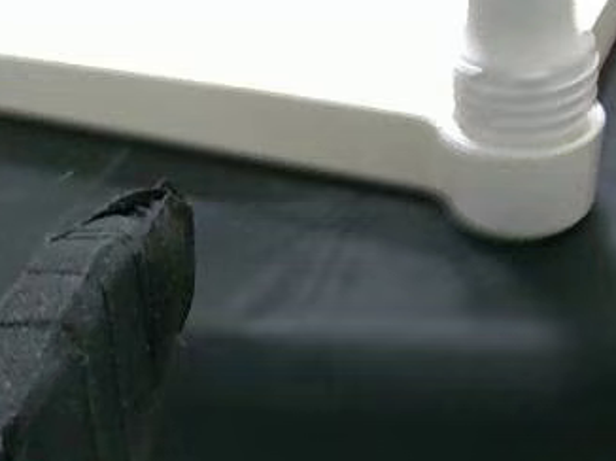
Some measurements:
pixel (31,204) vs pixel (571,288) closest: pixel (571,288)
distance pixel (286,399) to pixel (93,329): 135 millimetres
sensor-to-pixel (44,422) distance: 68 millimetres
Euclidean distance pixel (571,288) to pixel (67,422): 174 millimetres
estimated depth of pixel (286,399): 205 millimetres
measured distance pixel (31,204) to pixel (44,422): 242 millimetres
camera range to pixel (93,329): 76 millimetres
